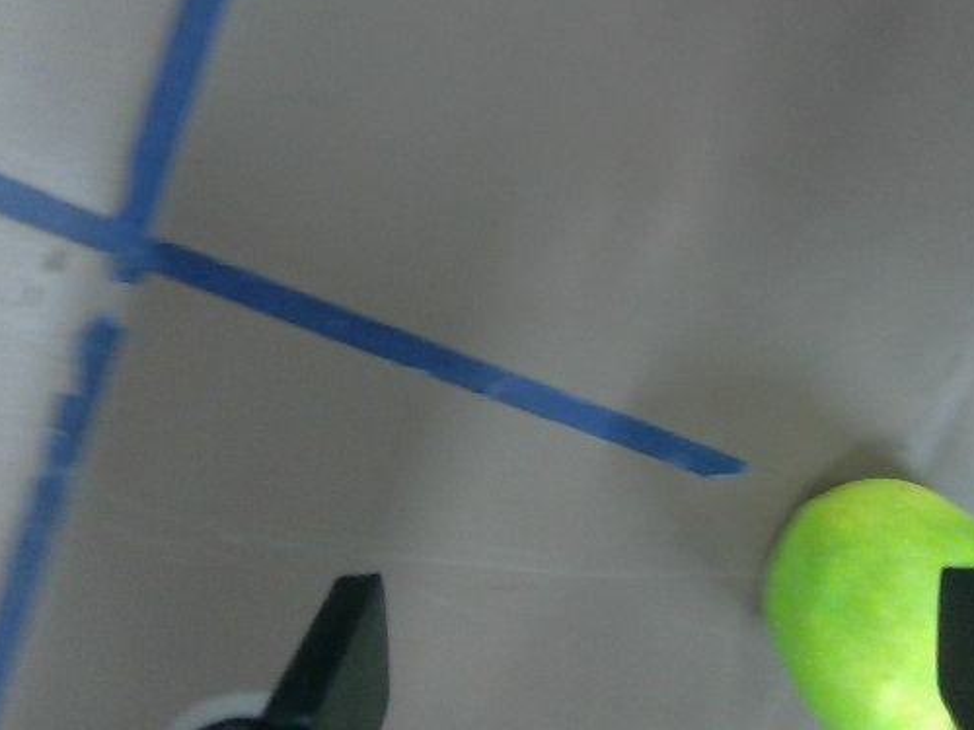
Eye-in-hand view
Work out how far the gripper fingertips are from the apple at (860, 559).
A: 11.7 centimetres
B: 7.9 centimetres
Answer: A
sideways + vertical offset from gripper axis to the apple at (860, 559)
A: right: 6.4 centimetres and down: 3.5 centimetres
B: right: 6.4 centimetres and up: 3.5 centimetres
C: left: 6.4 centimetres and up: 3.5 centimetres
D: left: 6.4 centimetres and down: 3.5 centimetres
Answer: A
